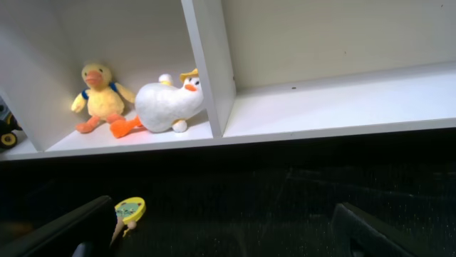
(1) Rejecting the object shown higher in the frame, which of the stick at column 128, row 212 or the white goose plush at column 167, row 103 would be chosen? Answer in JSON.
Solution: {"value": "the stick"}
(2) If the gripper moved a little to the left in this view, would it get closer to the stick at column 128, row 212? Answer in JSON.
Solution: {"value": "yes"}
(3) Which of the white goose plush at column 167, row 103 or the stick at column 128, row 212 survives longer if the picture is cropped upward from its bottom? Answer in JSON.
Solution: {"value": "the white goose plush"}
